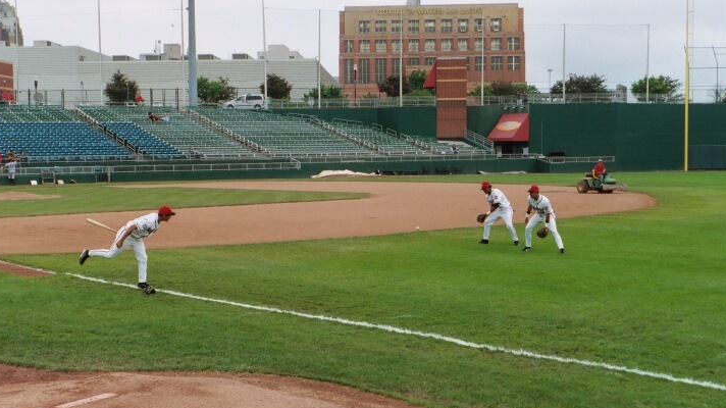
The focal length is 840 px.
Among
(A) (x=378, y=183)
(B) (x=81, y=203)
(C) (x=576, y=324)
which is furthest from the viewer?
(A) (x=378, y=183)

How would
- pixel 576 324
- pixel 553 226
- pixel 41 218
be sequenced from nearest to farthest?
pixel 576 324
pixel 553 226
pixel 41 218

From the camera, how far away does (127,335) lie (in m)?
12.0

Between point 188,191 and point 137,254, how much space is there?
28.6m

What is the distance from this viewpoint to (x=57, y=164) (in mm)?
54098

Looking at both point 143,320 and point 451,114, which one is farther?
point 451,114

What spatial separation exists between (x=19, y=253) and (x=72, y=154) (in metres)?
37.5

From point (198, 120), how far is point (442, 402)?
64.8m

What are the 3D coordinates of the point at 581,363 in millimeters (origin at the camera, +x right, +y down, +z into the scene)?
(2713, 1979, 10373)

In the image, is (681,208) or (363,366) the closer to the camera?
(363,366)

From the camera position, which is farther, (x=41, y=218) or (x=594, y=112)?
(x=594, y=112)

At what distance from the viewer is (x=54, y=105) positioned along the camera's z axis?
70.2 m

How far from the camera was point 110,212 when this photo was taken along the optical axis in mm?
31395

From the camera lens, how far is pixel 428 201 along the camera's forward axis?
36785 mm

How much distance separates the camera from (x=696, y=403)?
28.9ft

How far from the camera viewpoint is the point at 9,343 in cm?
1161

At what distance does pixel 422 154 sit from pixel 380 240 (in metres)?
43.4

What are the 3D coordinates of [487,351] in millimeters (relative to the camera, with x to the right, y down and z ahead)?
(1639, 1933, 10973)

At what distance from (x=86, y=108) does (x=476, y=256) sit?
56.0 m

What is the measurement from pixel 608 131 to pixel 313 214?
47.4 metres

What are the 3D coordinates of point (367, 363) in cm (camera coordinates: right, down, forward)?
(6, 199, 1044)

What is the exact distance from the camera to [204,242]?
23105mm

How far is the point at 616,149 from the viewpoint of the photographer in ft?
234
